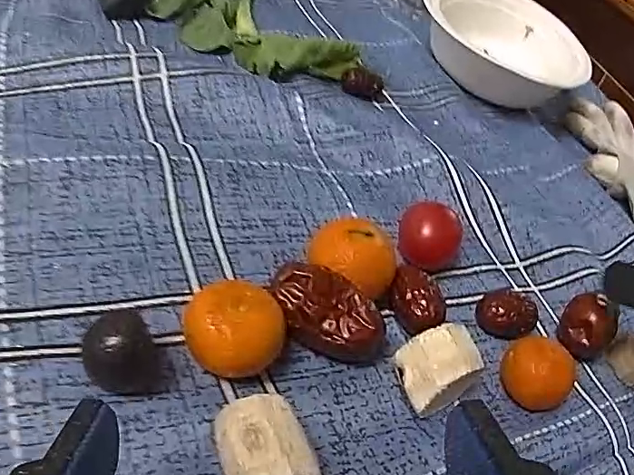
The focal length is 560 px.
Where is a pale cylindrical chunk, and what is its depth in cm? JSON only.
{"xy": [268, 461], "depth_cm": 14.2}
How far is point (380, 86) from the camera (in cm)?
33.9
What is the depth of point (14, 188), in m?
0.206
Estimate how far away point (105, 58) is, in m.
0.287
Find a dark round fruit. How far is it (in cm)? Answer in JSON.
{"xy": [121, 354], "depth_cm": 15.7}
